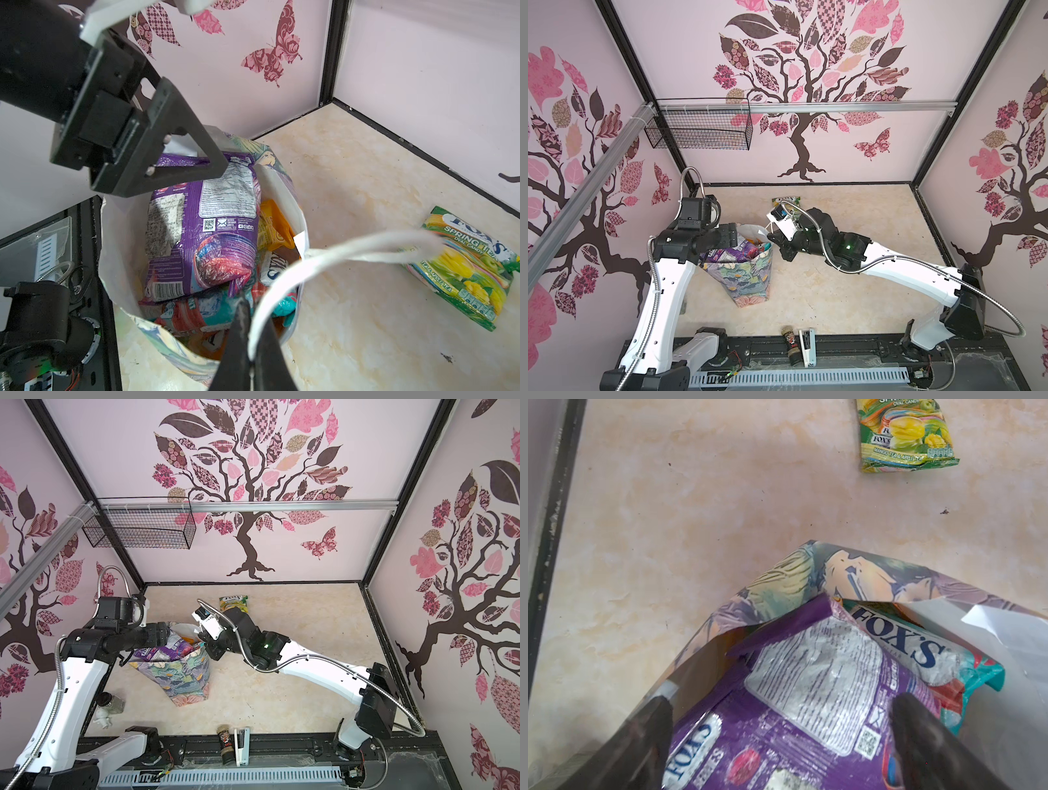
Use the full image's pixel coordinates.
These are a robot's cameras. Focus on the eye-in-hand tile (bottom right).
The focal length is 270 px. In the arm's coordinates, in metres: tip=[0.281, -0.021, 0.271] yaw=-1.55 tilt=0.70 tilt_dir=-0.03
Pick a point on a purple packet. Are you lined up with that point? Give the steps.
Purple packet: pixel (786, 725)
Where the gripper would land, going straight down: (766, 649)
Gap right in the picture ≈ 0.007 m
Gap up in the picture ≈ -0.015 m
Picture right, in the arm's axes = (cos(yaw), sin(yaw)) = (cos(-1.55), sin(-1.55)) = (0.021, -1.000)
Picture up, in the arm's axes = (-sin(yaw), cos(yaw)) = (1.000, 0.021)
Move = gap right × picture right + gap up × picture up = 0.007 × (0.021, -1.000) + (-0.015) × (1.000, 0.021) = (-0.015, -0.007) m
Target = tip + move = (0.281, -0.021) + (-0.015, -0.007) = (0.266, -0.028) m
Distance to move = √((-0.015)² + (-0.007)²) = 0.017 m
Lined up (within 0.02 m)? 0.017 < 0.02, so yes
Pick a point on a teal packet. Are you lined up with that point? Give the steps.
Teal packet: pixel (976, 674)
Where the gripper would land, going straight down: (766, 649)
Gap right in the picture ≈ 0.125 m
Gap up in the picture ≈ -0.001 m
Picture right, in the arm's axes = (cos(yaw), sin(yaw)) = (cos(-1.55), sin(-1.55)) = (0.021, -1.000)
Picture up, in the arm's axes = (-sin(yaw), cos(yaw)) = (1.000, 0.021)
Move = gap right × picture right + gap up × picture up = 0.125 × (0.021, -1.000) + (-0.001) × (1.000, 0.021) = (0.002, -0.125) m
Target = tip + move = (0.281, -0.021) + (0.002, -0.125) = (0.283, -0.146) m
Distance to move = √(0.002² + (-0.125)²) = 0.125 m
Lined up (within 0.02 m)? 0.125 ≥ 0.02, so no
